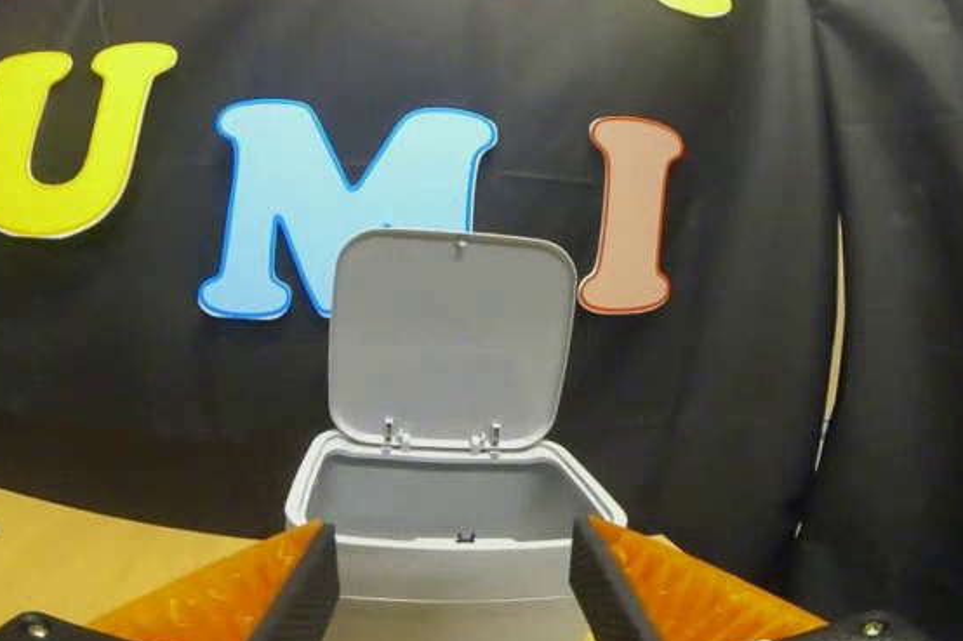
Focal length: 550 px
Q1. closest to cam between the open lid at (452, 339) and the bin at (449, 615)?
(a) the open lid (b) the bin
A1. (b)

